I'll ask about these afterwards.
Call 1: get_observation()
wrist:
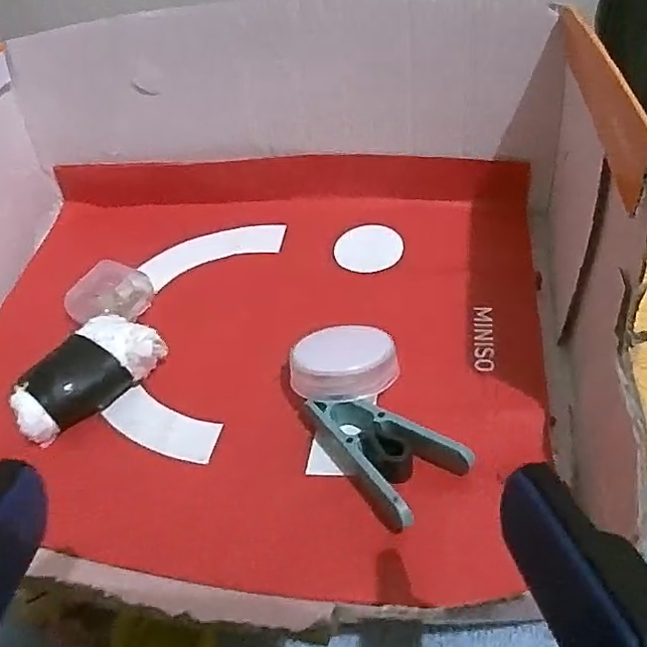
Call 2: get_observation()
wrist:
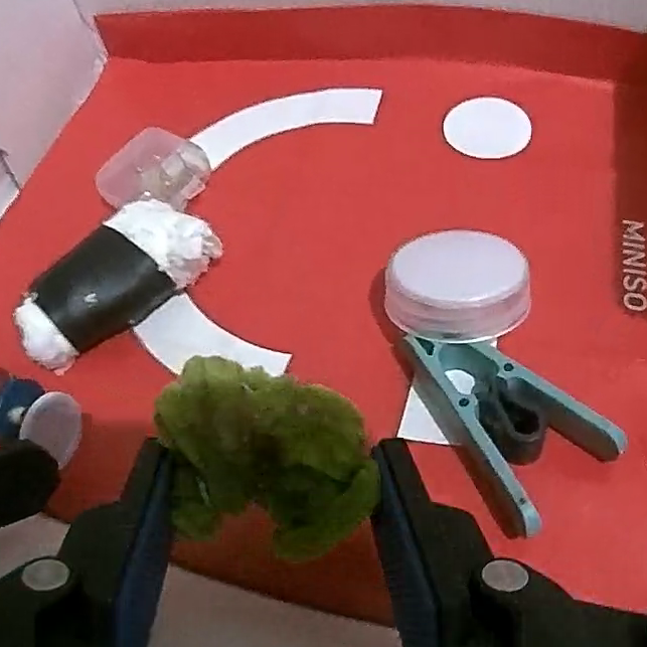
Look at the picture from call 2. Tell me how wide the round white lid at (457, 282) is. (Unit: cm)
About 3.8 centimetres

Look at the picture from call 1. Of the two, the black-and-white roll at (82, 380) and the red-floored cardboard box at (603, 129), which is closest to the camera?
The red-floored cardboard box

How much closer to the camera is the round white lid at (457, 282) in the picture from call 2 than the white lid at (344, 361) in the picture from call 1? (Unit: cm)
6.2 centimetres

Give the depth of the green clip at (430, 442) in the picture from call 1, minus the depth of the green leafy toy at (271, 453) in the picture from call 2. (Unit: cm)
8.7 centimetres

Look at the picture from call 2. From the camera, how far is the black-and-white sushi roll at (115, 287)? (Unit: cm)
About 17.8 centimetres

